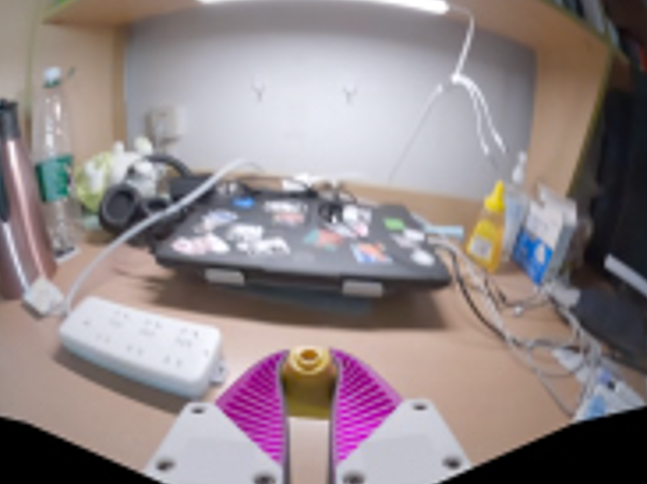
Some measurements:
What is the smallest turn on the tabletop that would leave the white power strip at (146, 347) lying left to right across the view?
3°
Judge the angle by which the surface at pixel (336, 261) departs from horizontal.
1°
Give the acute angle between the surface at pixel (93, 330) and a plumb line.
89°
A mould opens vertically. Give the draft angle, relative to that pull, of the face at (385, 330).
90°
